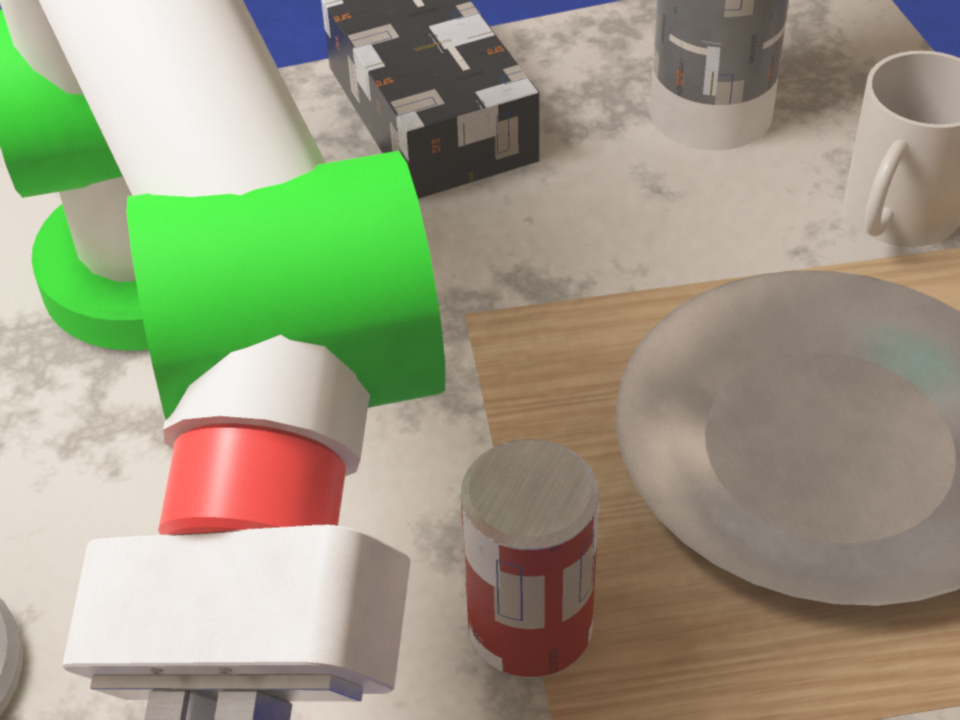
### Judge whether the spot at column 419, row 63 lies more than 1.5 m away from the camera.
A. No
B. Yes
A

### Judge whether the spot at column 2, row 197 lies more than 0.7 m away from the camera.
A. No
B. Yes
B

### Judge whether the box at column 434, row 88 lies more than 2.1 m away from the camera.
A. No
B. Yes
A

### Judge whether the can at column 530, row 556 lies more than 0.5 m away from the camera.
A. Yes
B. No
A

